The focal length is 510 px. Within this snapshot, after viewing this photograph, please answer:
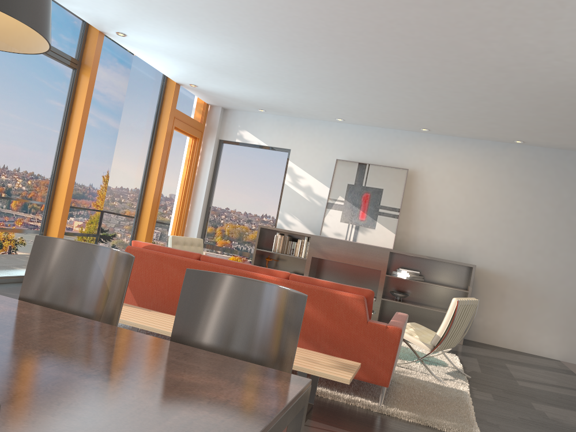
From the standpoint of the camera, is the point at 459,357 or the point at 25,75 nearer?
the point at 25,75

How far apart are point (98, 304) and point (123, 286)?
180 mm

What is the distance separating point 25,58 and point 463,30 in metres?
4.50

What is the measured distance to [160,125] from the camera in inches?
320

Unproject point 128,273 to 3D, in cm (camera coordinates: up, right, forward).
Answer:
(-22, -62, 199)

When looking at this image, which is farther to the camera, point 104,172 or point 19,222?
point 104,172

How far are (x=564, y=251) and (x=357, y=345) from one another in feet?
17.8

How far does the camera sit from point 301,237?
8.69m

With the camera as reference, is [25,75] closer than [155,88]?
Yes

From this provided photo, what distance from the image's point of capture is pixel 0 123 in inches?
211

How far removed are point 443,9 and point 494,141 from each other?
14.7ft

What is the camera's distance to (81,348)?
5.07ft

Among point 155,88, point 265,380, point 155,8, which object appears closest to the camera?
point 265,380

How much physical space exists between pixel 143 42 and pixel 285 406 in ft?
19.6

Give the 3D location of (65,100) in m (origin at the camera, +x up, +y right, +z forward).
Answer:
(1.40, -2.70, 6.17)

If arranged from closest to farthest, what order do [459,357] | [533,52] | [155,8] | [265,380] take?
[265,380] → [533,52] → [155,8] → [459,357]

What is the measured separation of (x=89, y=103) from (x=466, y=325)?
5086 millimetres

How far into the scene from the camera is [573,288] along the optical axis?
25.1ft

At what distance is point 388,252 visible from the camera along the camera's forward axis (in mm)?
7759

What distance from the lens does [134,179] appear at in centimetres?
782

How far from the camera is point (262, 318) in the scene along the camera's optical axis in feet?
6.28

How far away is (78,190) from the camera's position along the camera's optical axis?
6662 mm

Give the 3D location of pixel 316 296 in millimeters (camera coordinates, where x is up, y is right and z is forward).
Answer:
(-591, 208, 3782)
